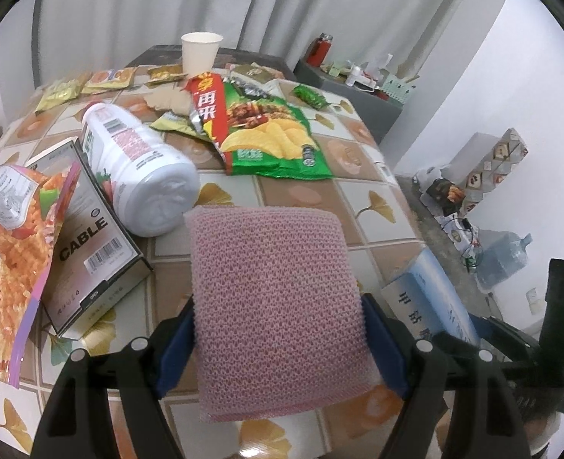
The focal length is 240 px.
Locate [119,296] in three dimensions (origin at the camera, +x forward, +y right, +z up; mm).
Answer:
(120, -103, -42)

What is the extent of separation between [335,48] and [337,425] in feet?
4.576

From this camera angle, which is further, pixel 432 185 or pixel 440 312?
pixel 432 185

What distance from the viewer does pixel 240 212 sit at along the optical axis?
0.111 m

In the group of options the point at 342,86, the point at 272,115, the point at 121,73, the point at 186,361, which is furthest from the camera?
the point at 342,86

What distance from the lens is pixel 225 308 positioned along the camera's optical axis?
0.297ft

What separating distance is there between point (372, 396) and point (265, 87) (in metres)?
0.458

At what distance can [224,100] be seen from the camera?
0.224 metres

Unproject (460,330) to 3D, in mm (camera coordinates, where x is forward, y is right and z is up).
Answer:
(130, 140, -77)

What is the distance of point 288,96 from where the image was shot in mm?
401

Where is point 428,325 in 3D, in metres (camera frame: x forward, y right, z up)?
(0.131, 0.102, -0.066)

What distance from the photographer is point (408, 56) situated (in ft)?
3.377

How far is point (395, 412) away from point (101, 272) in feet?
0.786

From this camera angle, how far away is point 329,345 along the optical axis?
9.1 centimetres

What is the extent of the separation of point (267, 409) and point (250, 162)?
203 millimetres

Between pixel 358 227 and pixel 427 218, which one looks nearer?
pixel 358 227

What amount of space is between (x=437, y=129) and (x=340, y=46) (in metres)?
0.730

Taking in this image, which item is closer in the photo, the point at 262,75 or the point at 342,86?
the point at 262,75

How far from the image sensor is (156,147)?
130mm

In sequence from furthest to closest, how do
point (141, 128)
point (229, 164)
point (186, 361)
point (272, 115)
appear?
point (272, 115) > point (229, 164) > point (141, 128) > point (186, 361)

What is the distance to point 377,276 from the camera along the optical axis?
0.211m

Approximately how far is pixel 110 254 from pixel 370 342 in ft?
0.486

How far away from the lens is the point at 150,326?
0.126 m
